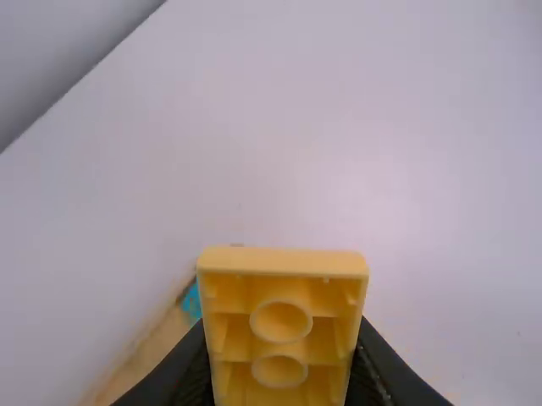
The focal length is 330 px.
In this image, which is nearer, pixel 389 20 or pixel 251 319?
pixel 251 319

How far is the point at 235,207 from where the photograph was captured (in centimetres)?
28.3

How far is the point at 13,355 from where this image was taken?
249 millimetres

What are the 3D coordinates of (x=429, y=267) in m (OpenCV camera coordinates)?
(0.131, 0.053, 0.284)

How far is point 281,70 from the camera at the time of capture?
31.3 centimetres

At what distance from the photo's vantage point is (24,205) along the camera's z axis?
27.2cm

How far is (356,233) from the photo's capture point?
286 millimetres

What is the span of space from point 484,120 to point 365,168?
13.2 centimetres

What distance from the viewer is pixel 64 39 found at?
28.3 cm

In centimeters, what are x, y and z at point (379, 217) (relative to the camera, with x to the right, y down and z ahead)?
(8.9, 1.0, 29.0)

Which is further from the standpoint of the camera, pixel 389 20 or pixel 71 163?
pixel 389 20

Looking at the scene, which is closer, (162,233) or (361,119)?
(162,233)

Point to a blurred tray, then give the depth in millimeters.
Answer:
(152, 354), 254 millimeters

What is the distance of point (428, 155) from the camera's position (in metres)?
0.30

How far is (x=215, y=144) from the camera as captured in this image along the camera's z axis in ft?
0.96

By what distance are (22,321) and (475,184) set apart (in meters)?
0.40

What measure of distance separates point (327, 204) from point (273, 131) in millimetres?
82

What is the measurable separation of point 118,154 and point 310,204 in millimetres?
172
